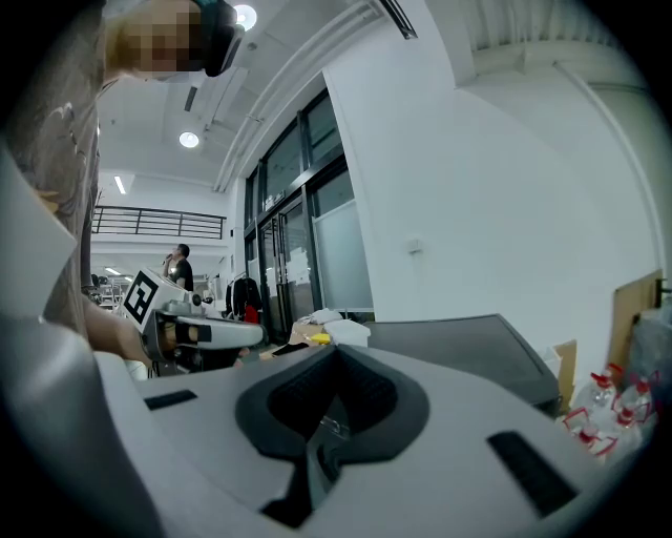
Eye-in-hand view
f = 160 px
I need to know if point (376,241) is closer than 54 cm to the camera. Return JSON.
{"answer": false}
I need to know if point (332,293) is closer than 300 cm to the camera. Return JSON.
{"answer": true}
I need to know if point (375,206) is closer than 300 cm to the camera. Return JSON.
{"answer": true}
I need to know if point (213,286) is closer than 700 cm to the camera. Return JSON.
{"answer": true}
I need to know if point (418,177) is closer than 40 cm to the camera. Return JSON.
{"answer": false}
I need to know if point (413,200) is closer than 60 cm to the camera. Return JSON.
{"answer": false}
